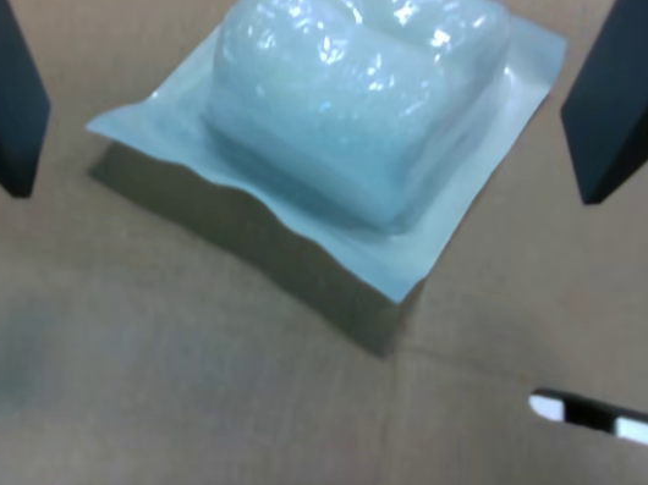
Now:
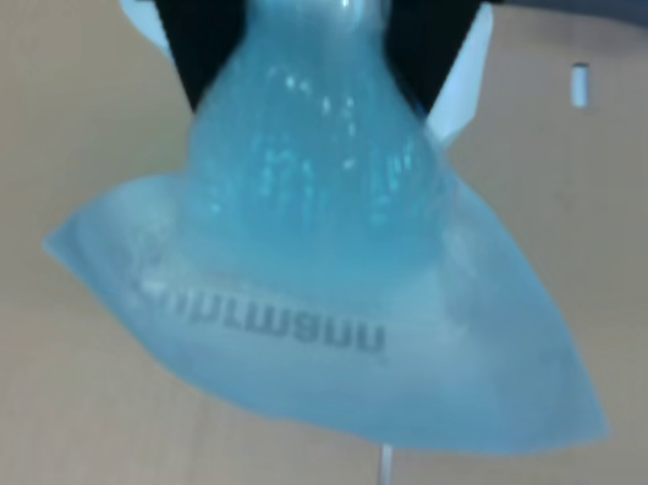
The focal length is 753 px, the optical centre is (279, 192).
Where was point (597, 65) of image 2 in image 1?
out of view
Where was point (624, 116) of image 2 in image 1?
out of view
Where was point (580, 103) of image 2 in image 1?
out of view
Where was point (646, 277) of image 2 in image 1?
out of view
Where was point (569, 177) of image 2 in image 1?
out of view
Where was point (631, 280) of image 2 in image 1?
out of view
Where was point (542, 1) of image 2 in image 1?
out of view
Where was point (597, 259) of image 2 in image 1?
out of view
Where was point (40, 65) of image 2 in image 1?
out of view
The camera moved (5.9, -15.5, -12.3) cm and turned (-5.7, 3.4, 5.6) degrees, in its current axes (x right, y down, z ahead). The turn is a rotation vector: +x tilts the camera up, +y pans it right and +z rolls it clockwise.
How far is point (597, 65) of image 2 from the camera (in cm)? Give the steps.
Same point in image 1: out of view, so can't triangulate
Depth by eye ≈ 39.7 cm
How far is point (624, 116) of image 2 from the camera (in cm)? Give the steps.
Same point in image 1: out of view, so can't triangulate
Depth by eye ≈ 38.3 cm
